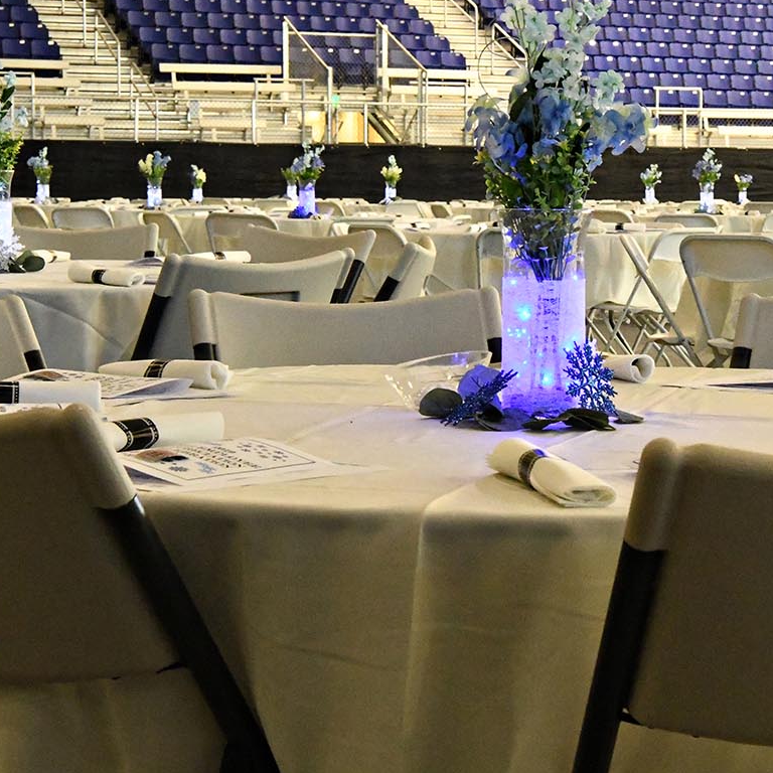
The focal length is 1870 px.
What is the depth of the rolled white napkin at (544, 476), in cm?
161.6
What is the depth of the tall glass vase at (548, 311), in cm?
214.8
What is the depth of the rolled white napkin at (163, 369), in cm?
240.1
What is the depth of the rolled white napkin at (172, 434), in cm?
194.7
